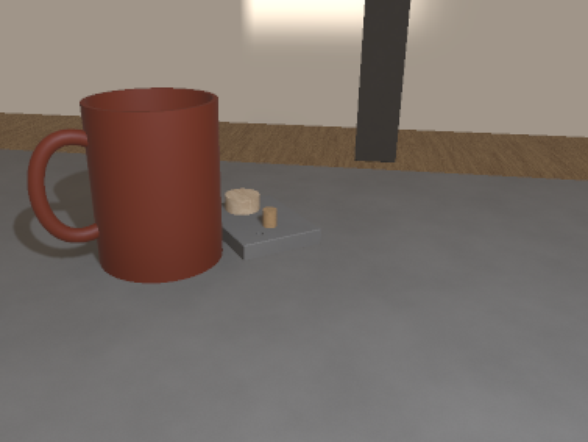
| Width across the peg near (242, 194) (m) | 0.027 |
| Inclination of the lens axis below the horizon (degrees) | 23 |
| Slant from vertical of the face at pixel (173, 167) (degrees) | 0 |
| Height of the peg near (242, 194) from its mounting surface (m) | 0.012 |
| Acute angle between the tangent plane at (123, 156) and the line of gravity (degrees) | 0 |
